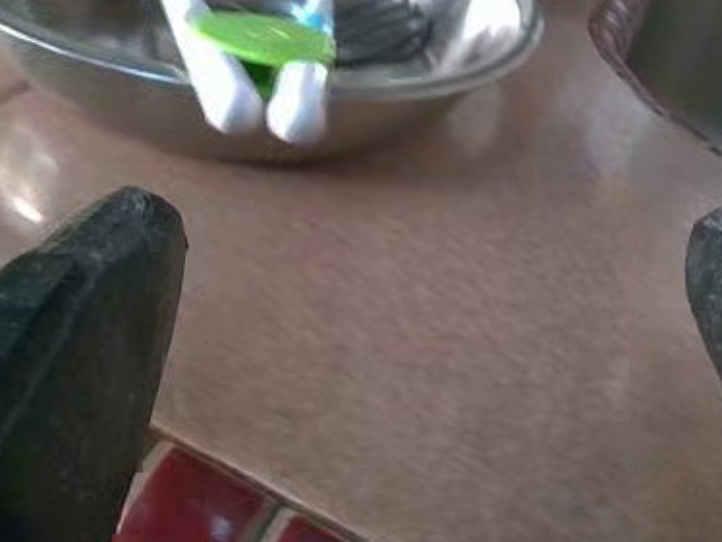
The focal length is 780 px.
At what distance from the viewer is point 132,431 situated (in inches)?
3.28

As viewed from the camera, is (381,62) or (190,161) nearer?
(190,161)

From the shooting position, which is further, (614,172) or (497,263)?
(614,172)

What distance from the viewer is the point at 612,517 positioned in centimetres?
11.6

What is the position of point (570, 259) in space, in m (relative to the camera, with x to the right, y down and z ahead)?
(0.043, -0.002, 0.161)

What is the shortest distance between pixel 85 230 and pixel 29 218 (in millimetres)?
64

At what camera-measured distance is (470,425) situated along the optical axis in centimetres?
12.4

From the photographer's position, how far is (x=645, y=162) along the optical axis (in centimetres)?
19.8

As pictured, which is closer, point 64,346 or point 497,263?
point 64,346

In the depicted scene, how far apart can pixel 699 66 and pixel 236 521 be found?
46.5 cm

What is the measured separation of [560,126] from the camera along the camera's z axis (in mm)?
205

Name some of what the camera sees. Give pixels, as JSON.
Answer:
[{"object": "bowl", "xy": [219, 0]}]

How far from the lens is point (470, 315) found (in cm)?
14.3

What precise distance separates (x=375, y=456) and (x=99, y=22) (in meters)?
0.130

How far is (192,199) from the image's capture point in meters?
0.154

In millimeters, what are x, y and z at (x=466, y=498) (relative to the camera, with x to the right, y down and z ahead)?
(15, 32, 115)

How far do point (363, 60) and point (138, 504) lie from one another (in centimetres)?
13.5

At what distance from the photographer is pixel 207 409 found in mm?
118
